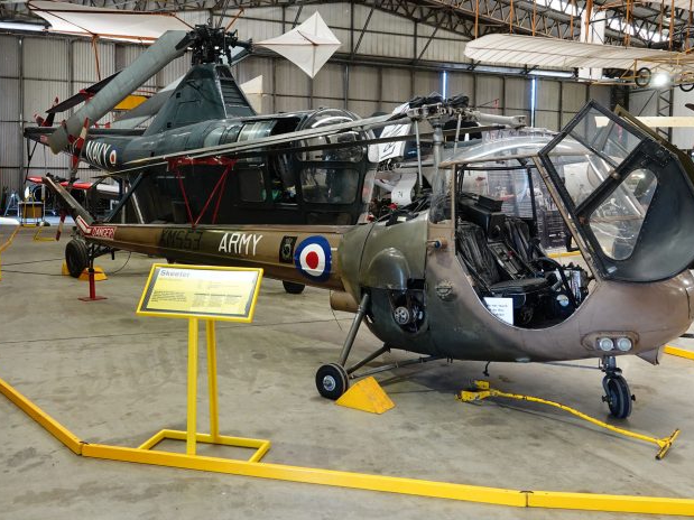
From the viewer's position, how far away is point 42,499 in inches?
119

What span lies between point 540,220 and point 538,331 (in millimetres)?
1656

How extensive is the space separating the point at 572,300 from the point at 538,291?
28 cm

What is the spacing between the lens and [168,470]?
11.1 ft

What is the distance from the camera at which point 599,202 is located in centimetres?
377

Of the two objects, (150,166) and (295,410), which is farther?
(150,166)

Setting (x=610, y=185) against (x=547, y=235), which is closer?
(x=610, y=185)

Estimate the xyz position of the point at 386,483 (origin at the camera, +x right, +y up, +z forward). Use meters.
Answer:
(0.20, -1.11, 3.16)

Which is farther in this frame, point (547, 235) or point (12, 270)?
point (12, 270)

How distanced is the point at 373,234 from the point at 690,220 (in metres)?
2.19

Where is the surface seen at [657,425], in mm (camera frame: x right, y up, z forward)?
(2025, -1079, 4157)

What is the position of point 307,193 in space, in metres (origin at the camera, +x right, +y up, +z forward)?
(-0.53, 0.89, 8.50)

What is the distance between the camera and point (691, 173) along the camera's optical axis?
3543 millimetres

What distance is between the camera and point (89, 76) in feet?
95.7

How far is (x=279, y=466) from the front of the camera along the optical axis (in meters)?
3.30

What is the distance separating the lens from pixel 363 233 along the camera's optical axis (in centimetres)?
501

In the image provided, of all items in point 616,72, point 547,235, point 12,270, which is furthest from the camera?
point 616,72

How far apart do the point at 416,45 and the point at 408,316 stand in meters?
30.0

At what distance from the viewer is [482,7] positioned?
3149 cm

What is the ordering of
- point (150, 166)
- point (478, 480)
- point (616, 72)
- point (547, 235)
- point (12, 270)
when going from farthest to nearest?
1. point (616, 72)
2. point (12, 270)
3. point (150, 166)
4. point (547, 235)
5. point (478, 480)

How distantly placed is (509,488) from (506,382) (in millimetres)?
1889

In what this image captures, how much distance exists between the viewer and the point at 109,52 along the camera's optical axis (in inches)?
1144

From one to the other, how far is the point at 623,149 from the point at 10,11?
29589 mm
